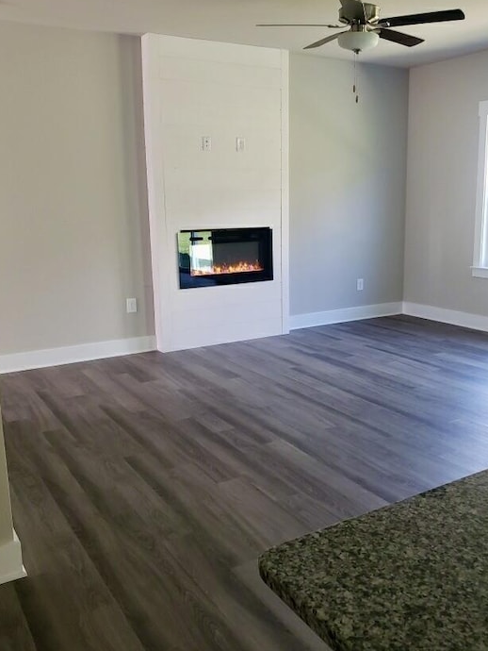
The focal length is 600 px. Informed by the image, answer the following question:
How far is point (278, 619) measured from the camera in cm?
207

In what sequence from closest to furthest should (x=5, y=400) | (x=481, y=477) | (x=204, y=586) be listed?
(x=481, y=477)
(x=204, y=586)
(x=5, y=400)

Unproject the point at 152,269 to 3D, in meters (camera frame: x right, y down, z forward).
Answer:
(-0.83, -0.51, 5.40)

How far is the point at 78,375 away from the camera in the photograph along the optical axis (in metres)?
4.83

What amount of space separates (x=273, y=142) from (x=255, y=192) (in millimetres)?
519

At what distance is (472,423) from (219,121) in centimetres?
343

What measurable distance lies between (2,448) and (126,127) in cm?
364

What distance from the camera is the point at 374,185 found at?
21.7 feet

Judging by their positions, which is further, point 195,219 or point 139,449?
point 195,219

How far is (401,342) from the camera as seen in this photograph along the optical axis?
571 centimetres

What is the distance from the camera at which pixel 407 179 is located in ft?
22.4

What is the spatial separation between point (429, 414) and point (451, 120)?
12.1 feet

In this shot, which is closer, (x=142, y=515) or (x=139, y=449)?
(x=142, y=515)

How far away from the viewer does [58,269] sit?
505cm

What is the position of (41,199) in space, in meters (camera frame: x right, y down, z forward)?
(-1.65, -1.03, 4.89)

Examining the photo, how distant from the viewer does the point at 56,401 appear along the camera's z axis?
4.22 m

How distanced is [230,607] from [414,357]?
3509mm

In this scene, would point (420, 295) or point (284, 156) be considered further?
point (420, 295)

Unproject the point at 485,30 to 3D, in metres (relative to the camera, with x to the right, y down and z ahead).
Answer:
(2.03, -2.47, 4.98)

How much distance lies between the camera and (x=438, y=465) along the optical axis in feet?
10.3

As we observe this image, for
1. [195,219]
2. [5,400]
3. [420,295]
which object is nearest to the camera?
[5,400]

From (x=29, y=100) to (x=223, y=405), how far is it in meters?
2.86

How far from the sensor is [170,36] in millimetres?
5041
